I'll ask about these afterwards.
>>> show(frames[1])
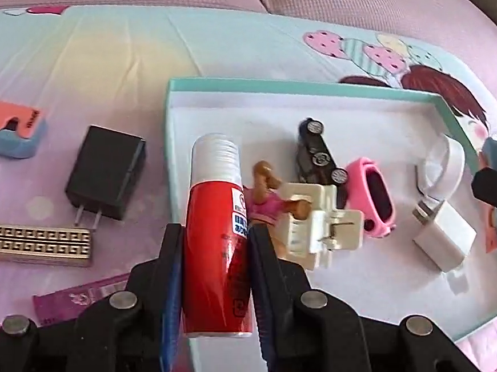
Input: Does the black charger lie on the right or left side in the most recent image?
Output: Left.
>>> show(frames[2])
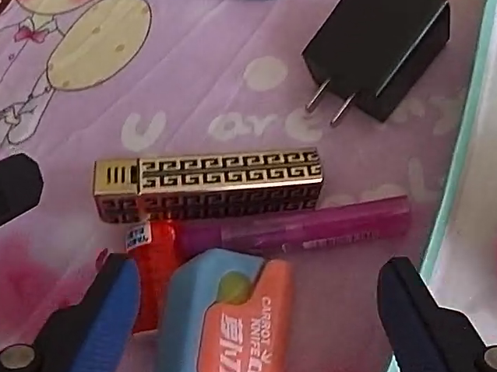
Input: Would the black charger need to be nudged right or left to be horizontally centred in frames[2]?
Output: Left.
